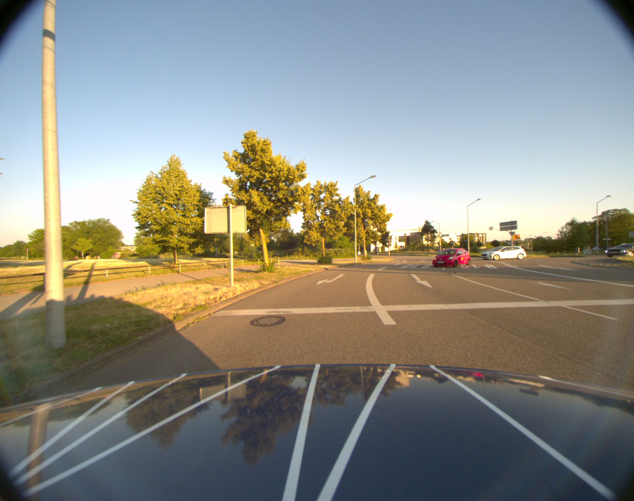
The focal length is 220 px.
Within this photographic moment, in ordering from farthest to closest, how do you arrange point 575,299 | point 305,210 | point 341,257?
point 341,257
point 305,210
point 575,299

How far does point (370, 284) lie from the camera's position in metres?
10.1

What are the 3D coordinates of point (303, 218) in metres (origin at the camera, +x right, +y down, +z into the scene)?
(-1.39, -3.35, 21.63)

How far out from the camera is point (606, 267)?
1332 centimetres

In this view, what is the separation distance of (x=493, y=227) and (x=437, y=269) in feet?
136

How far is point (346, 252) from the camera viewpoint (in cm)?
4573

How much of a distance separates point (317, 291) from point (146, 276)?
40.7 ft

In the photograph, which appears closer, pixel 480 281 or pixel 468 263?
pixel 480 281

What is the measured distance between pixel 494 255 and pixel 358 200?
57.2 ft

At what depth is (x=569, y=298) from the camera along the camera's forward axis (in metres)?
6.27

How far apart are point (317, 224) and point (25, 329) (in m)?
19.1

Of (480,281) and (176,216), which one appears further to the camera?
(176,216)

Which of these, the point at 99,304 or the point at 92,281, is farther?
the point at 92,281

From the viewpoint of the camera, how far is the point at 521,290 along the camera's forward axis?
7431 mm

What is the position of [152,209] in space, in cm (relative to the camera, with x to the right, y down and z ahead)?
(-1219, -318, 1637)

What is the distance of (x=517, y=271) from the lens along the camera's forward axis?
12843 millimetres

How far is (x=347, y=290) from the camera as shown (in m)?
8.71

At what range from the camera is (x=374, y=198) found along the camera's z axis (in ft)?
98.9

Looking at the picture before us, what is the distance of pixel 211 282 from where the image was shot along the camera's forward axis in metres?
11.9

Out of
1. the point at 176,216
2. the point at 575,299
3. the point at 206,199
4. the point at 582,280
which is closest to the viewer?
the point at 575,299

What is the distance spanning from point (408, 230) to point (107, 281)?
42761 millimetres

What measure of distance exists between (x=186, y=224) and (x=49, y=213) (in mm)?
14214

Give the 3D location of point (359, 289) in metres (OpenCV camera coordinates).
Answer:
(1.62, 1.44, 8.80)
